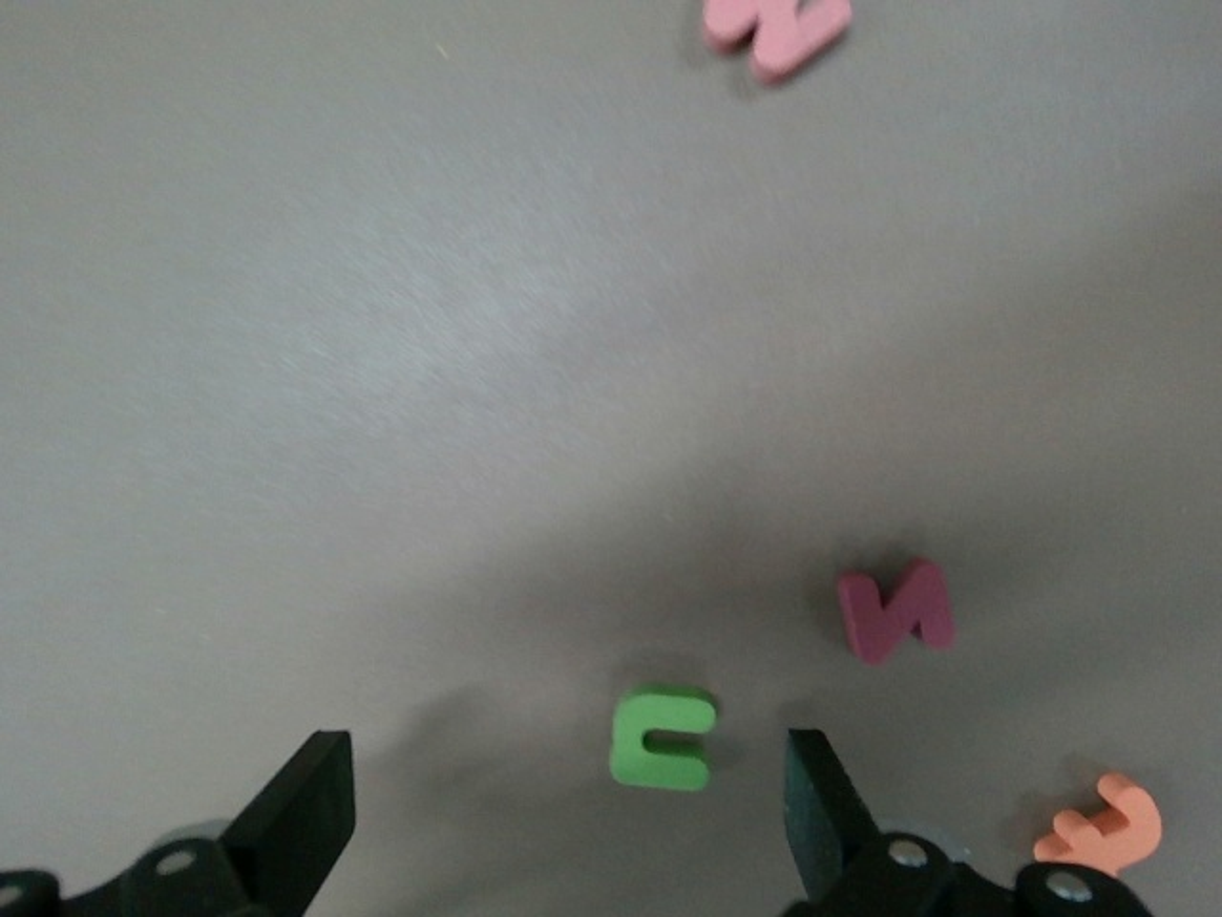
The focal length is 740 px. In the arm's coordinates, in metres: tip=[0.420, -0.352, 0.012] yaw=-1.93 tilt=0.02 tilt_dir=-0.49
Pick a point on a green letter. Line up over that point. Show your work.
Green letter: pixel (632, 742)
Spot straight below the gripper: (575, 708)
Gap right in the image ≈ 0.014 m
Gap up in the image ≈ -0.006 m
Image right, in the arm's axes = (cos(yaw), sin(yaw)) = (cos(-1.93), sin(-1.93)) = (-0.352, -0.936)
Image up, in the arm's axes = (-sin(yaw), cos(yaw)) = (0.936, -0.352)
Move = gap right * image right + gap up * image up = 0.014 * (-0.352, -0.936) + (-0.006) * (0.936, -0.352) = (-0.011, -0.011) m
Goal = tip + move = (0.420, -0.352) + (-0.011, -0.011) = (0.409, -0.363) m
Distance to move = sqrt((-0.011)^2 + (-0.011)^2) = 0.016 m
Lined up already (within 0.02 m)? 0.016 < 0.02, so yes
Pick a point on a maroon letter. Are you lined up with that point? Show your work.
Maroon letter: pixel (896, 612)
Spot straight below the gripper: (575, 708)
Gap right in the image ≈ 0.079 m
Gap up in the image ≈ 0.024 m
Image right, in the arm's axes = (cos(yaw), sin(yaw)) = (cos(-1.93), sin(-1.93)) = (-0.352, -0.936)
Image up, in the arm's axes = (-sin(yaw), cos(yaw)) = (0.936, -0.352)
Move = gap right * image right + gap up * image up = 0.079 * (-0.352, -0.936) + 0.024 * (0.936, -0.352) = (-0.005, -0.082) m
Goal = tip + move = (0.420, -0.352) + (-0.005, -0.082) = (0.415, -0.434) m
Distance to move = sqrt((-0.005)^2 + (-0.082)^2) = 0.082 m
Lined up (within 0.02 m)? 0.082 >= 0.02, so no
